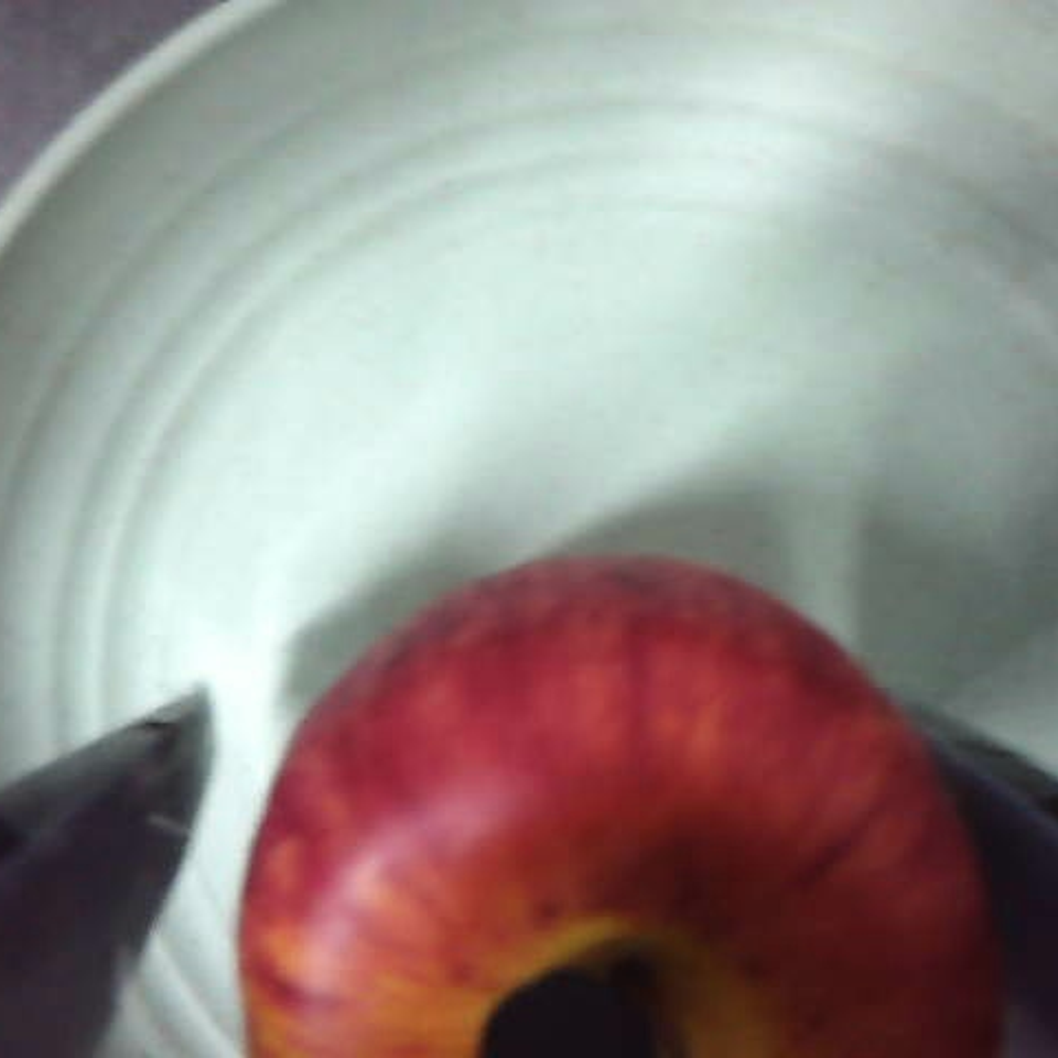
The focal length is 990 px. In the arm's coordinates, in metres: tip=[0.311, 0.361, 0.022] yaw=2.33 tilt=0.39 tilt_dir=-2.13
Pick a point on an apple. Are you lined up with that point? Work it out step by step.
Apple: at (609, 770)
Spot straight below the gripper: (550, 718)
Error right in the image ≈ 0.010 m
Error up in the image ≈ 0.008 m (as if seen from straight overhead; perspective puts the point's pixel below the landing spot)
Image right, in the arm's axes = (cos(yaw), sin(yaw)) = (cos(2.33), sin(2.33)) = (-0.688, 0.725)
Image up, in the arm's axes = (-sin(yaw), cos(yaw)) = (-0.725, -0.688)
Move = error right * image right + error up * image up = 0.010 * (-0.688, 0.725) + 0.008 * (-0.725, -0.688) = (-0.013, 0.002) m
Target = tip + move = (0.311, 0.361) + (-0.013, 0.002) = (0.298, 0.363) m
Length of the move = sqrt((-0.013)^2 + 0.002^2) = 0.013 m
Lined up (within 0.02 m)? 0.013 < 0.02, so yes
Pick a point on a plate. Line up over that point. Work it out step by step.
Plate: at (838, 298)
Spot straight below the gripper: (550, 718)
Error right in the image ≈ 0.037 m
Error up in the image ≈ 0.055 m
Image right, in the arm's axes = (cos(yaw), sin(yaw)) = (cos(2.33), sin(2.33)) = (-0.688, 0.725)
Image up, in the arm's axes = (-sin(yaw), cos(yaw)) = (-0.725, -0.688)
Move = error right * image right + error up * image up = 0.037 * (-0.688, 0.725) + 0.055 * (-0.725, -0.688) = (-0.065, -0.011) m
Target = tip + move = (0.311, 0.361) + (-0.065, -0.011) = (0.246, 0.350) m
Length of the move = sqrt((-0.065)^2 + (-0.011)^2) = 0.066 m
Lined up before moving (within 0.02 m)? 0.066 >= 0.02, so no
